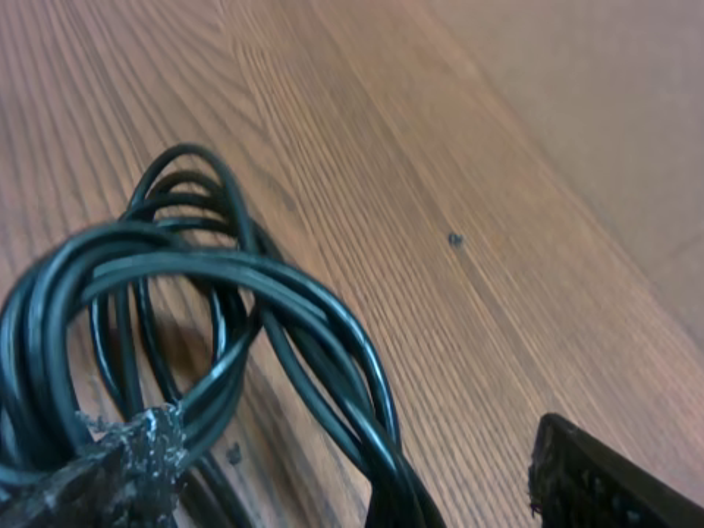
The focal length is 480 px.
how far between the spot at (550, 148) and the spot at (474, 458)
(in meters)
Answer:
Straight line: 0.299 meters.
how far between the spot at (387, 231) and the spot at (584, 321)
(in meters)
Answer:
Straight line: 0.128 meters.
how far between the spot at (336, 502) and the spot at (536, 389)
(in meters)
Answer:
Straight line: 0.115 meters.
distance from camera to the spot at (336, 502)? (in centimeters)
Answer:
It's roughly 15.2 centimeters from the lens.
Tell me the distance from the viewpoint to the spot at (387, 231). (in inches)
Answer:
Around 9.6 inches.
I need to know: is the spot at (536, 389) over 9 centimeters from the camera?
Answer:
yes
